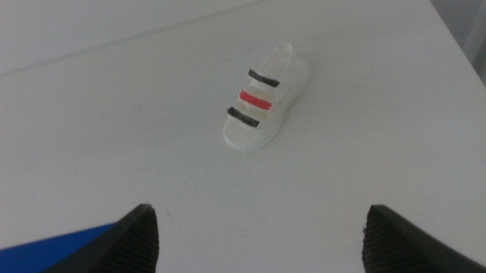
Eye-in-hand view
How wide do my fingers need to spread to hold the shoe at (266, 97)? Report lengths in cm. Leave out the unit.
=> 5
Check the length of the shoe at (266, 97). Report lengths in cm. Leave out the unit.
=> 13
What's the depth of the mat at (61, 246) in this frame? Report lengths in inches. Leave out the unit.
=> 14
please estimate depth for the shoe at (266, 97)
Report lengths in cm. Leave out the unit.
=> 35
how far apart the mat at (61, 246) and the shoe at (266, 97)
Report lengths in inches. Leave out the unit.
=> 10
